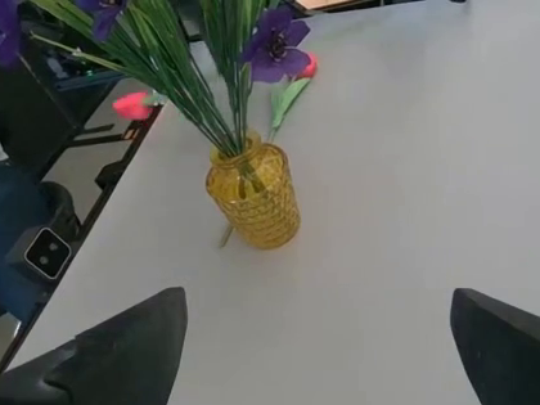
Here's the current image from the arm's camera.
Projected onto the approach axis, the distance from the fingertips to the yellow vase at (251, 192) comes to 232mm.
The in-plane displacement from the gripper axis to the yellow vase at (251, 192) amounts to 37mm to the left and 31mm down.
